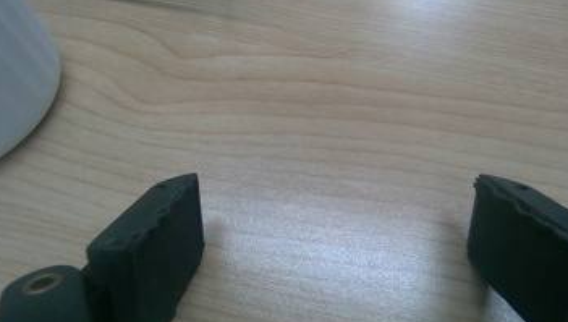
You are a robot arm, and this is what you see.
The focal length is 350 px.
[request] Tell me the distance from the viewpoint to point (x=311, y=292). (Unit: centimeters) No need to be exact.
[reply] 10 centimeters
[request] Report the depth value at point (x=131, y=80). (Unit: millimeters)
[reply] 141 millimeters
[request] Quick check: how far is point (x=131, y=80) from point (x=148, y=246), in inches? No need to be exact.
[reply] 4 inches
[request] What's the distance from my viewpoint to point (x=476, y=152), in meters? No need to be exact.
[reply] 0.12 meters
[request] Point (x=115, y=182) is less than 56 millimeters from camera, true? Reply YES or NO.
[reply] NO
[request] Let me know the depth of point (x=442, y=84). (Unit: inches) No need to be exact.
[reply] 5 inches
